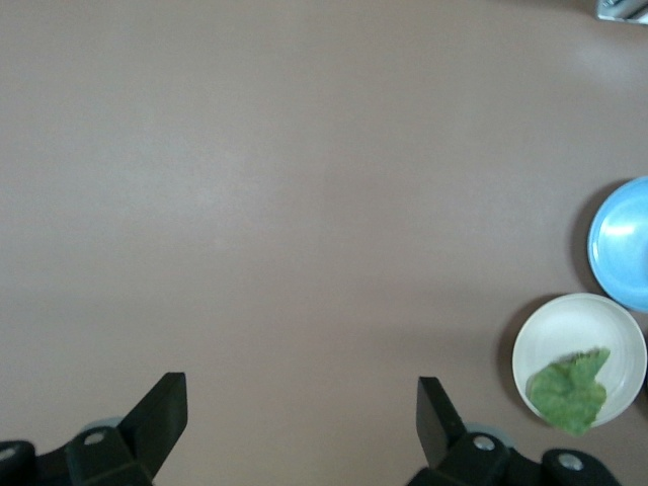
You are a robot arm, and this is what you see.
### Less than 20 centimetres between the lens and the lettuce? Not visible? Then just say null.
no

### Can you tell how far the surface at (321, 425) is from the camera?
59.5 centimetres

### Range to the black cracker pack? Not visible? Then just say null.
null

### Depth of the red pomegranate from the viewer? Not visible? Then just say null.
null

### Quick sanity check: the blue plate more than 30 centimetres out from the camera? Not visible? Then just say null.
yes

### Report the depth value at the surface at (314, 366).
59.1 centimetres

